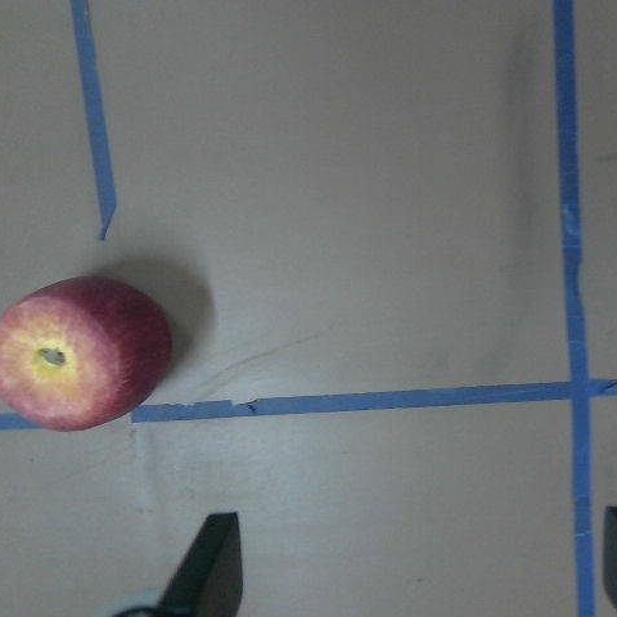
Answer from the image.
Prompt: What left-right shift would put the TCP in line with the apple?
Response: 147 millimeters left

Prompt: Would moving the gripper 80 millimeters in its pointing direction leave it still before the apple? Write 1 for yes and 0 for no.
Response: 1

